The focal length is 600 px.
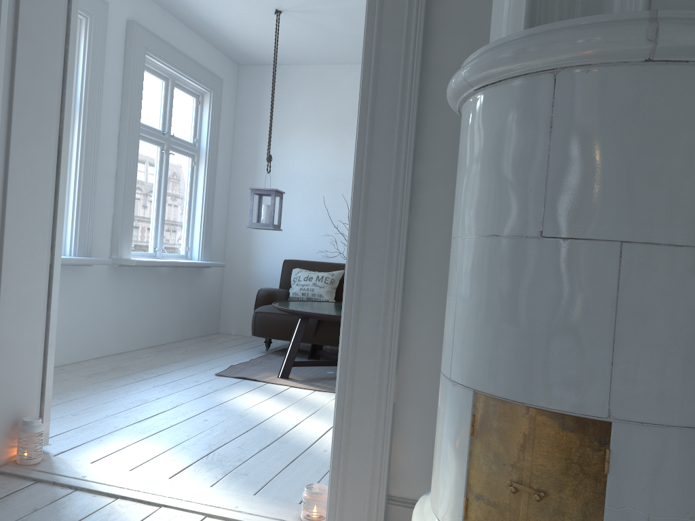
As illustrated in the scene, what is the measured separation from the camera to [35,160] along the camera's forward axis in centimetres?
228

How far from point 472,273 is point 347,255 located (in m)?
0.63

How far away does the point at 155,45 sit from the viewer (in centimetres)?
475

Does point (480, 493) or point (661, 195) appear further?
point (480, 493)

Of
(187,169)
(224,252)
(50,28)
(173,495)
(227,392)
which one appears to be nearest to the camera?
(173,495)

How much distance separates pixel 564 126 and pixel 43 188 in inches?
78.7

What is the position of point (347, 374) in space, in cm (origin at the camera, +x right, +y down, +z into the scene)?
(0, 31, 179)

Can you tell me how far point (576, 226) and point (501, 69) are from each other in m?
0.35

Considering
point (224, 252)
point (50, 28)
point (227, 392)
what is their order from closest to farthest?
point (50, 28) → point (227, 392) → point (224, 252)

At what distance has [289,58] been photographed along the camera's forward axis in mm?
5952

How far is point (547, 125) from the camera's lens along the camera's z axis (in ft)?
3.70

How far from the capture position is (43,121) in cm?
230

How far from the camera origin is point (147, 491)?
2105 millimetres

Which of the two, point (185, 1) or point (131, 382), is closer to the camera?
point (131, 382)

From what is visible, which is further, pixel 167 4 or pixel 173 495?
pixel 167 4

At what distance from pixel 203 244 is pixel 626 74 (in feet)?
16.6

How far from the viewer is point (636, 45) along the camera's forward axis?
102cm

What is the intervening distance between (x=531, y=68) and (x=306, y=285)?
178 inches

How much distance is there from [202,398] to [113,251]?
1632mm

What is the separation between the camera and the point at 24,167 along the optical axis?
7.34 ft

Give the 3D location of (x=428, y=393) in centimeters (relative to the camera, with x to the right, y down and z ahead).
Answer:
(24, 36, 178)

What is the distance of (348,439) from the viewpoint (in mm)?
1788

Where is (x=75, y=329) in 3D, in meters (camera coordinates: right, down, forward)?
(-1.91, 0.41, 4.23)
